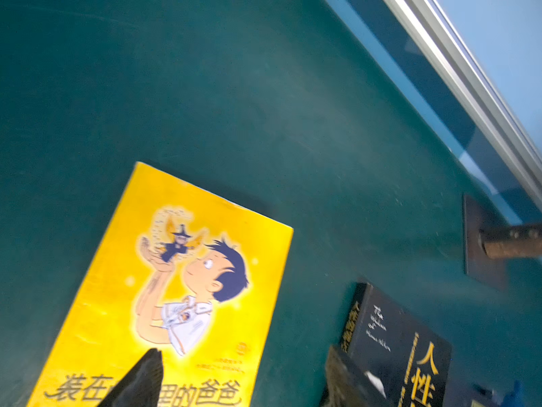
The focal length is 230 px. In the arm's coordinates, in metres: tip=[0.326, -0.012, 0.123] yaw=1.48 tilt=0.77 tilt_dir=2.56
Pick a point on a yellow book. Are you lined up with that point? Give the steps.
Yellow book: at (169, 282)
Where the gripper would land if lowered straight down: (193, 297)
Error right in the image ~ -0.019 m
Error up in the image ~ 0.013 m
Image right, in the arm's axes = (cos(yaw), sin(yaw)) = (cos(1.48), sin(1.48)) = (0.091, 0.996)
Image up, in the arm's axes = (-sin(yaw), cos(yaw)) = (-0.996, 0.091)
Move = error right * image right + error up * image up = -0.019 * (0.091, 0.996) + 0.013 * (-0.996, 0.091) = (-0.015, -0.018) m
Target = tip + move = (0.326, -0.012) + (-0.015, -0.018) = (0.311, -0.030) m
Distance to move = sqrt((-0.015)**2 + (-0.018)**2) = 0.023 m
Lined up (within 0.02 m)? 0.023 >= 0.02, so no
